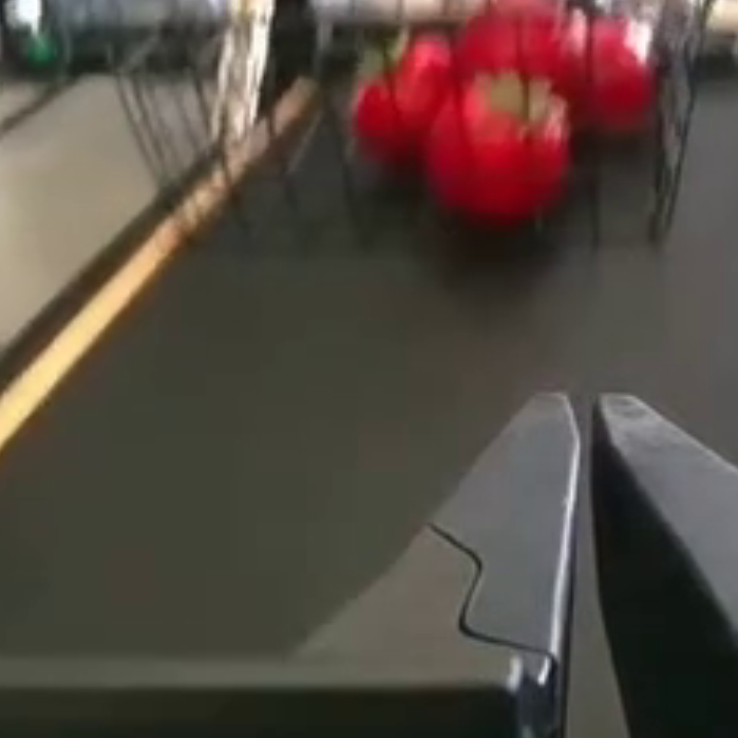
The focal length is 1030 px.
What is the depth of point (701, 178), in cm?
56.9
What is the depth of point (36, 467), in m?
0.390
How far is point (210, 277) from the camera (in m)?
0.505
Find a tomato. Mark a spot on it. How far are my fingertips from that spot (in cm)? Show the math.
Where the fingertips would meet: at (611, 461), depth: about 10.9 cm
Tomato: at (498, 144), depth: about 50.2 cm
Ahead = object depth - fingertip depth = 50.2 - 10.9 = 39.3 cm
Right of the fingertips: about -1.7 cm
Down from the fingertips: about -8.7 cm
Straight-line distance = sqrt(ahead^2 + right^2 + down^2) = sqrt(39.3^2 + (-1.7)^2 + (-8.7)^2) = 40.3 cm
